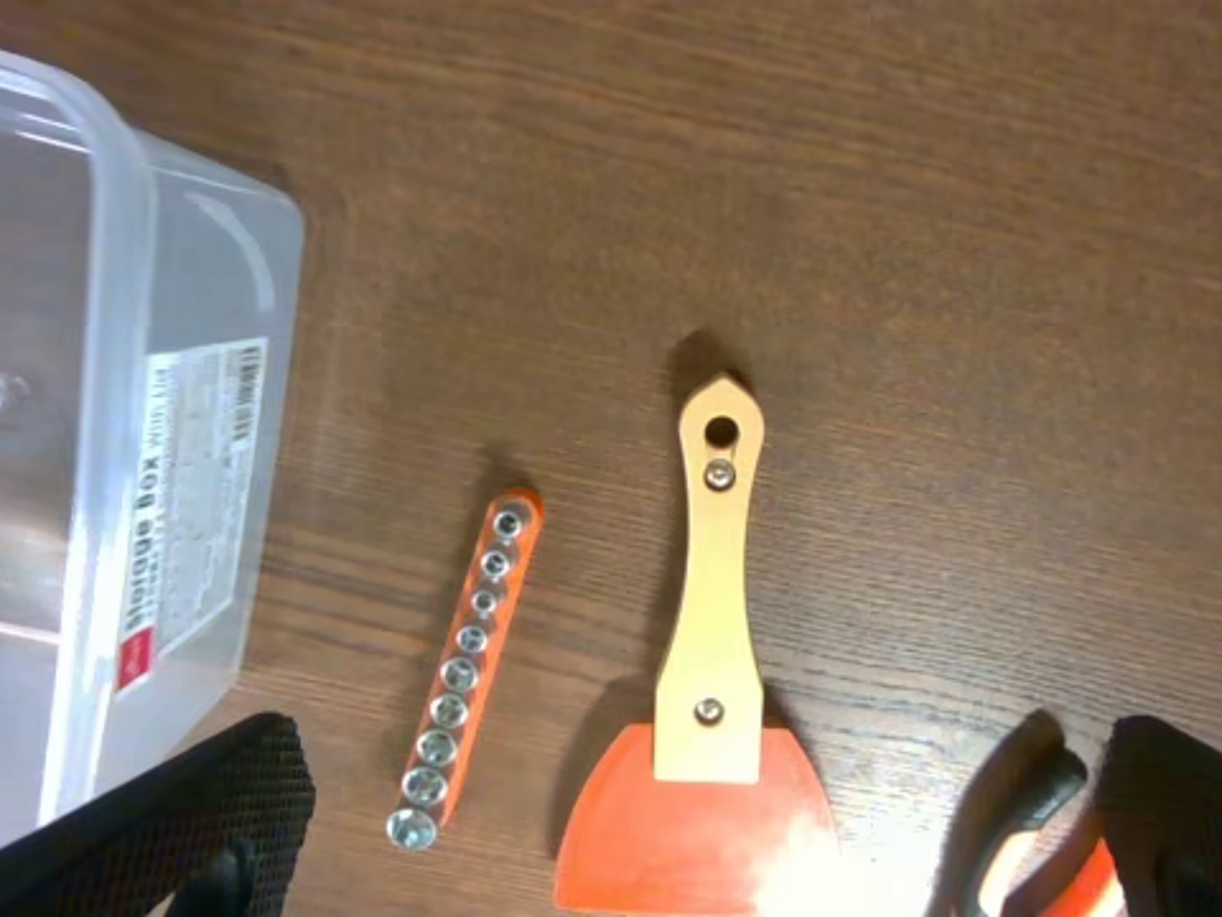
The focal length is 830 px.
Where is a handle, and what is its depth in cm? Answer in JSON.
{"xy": [711, 689], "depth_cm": 26.4}
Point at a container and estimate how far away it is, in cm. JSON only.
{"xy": [100, 255], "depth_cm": 15.7}
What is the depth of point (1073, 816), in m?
0.284
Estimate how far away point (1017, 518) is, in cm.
26.5
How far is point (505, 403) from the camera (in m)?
0.258
